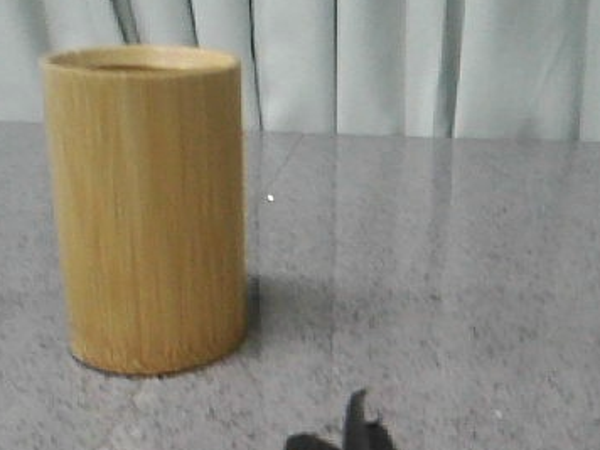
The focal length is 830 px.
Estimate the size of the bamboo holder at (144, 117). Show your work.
Physical span ≈ 14.8 cm
Edge pixels: (139, 46), (157, 373)
Apparent span = √((157 − 139)² + (373 − 46)²) = 327 px
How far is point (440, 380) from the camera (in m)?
0.36
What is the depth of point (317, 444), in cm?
10.9
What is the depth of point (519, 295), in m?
0.44
